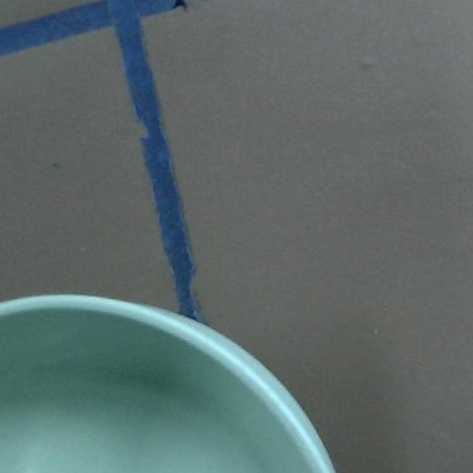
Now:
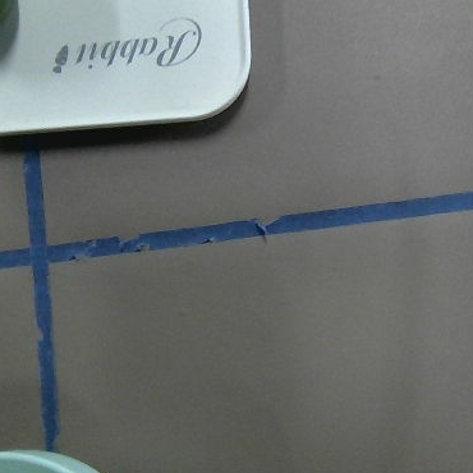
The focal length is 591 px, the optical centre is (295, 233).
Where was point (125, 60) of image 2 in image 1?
out of view
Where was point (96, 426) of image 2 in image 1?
[251, 255]
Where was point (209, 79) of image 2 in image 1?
out of view
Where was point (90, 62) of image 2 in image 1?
out of view
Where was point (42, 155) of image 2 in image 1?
out of view
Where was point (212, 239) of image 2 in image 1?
out of view
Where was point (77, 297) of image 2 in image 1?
[193, 63]
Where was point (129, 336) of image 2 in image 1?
[284, 113]
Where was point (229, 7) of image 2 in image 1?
out of view
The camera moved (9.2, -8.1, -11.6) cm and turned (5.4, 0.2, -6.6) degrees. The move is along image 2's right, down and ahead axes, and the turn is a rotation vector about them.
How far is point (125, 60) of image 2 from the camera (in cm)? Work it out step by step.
Same point in image 1: out of view, so can't triangulate
Depth by eye ~ 34.2 cm
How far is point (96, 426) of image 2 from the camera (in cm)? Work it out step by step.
Same point in image 1: (251, 255)
Lens distortion: small
With the camera's turn undone = (251, 255) rotated by (-5.4, -0.2, 6.6) degrees = (243, 306)
Parallax in x = 243 - 96 = 147 px
Pixels from centre = 243 - 295 = -52 px
Depth = (focal length * move right - pixels from centre * move ahead) / parallax = (591 * 9.2 - (-52) * (-11.6)) / 147 = (5437.2 - 603.2) / 147 = 4834 / 147 = 32.9 cm
